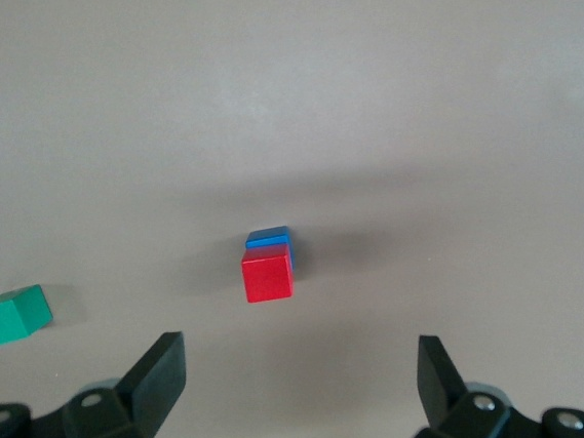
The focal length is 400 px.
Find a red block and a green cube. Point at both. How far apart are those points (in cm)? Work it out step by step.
Red block: pixel (265, 264), depth: about 42.2 cm
Green cube: pixel (26, 314), depth: about 46.7 cm
Difference in the image plane: about 30.0 cm
Depth difference = 46.7 - 42.2 = 4.5 cm
Distance = sqrt(difference in the image plane^2 + depth difference^2) = sqrt(30.0^2 + 4.5^2) = 30.3 cm
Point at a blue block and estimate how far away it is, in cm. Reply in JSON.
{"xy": [274, 235], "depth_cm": 48.2}
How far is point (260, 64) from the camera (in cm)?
48.3
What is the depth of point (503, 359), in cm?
57.3
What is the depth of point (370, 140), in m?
0.508
